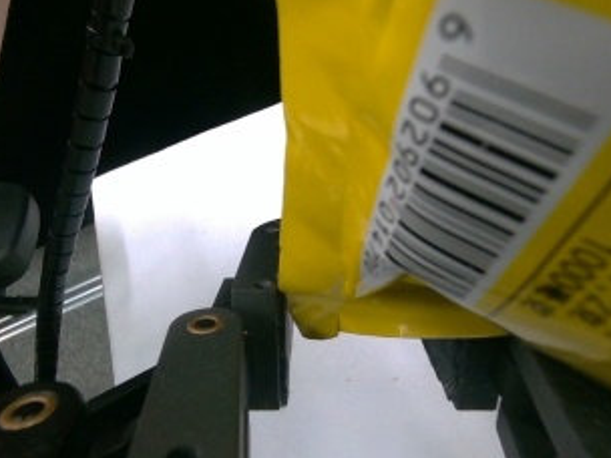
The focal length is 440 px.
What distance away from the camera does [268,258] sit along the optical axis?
0.09m

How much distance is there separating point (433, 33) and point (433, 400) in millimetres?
185

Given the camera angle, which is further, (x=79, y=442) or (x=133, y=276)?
(x=133, y=276)

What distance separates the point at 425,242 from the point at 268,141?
0.30 metres

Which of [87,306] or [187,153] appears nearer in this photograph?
[187,153]

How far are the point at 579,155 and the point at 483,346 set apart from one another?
1.79 inches

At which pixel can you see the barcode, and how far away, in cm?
[485,181], 4.8 cm

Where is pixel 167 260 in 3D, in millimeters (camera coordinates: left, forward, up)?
(90, 291, -21)

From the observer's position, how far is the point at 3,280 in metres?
0.23

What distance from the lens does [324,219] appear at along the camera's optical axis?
71 mm

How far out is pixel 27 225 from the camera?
251 mm

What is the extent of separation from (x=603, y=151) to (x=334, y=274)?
0.04 meters

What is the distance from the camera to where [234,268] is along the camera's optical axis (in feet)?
0.90

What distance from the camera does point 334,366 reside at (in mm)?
216

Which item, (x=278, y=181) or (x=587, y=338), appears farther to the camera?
(x=278, y=181)

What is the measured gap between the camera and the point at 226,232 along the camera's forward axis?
297 millimetres

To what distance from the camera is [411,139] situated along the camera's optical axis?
5.1 centimetres

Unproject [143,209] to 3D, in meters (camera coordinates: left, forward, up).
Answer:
(0.121, 0.331, 0.014)
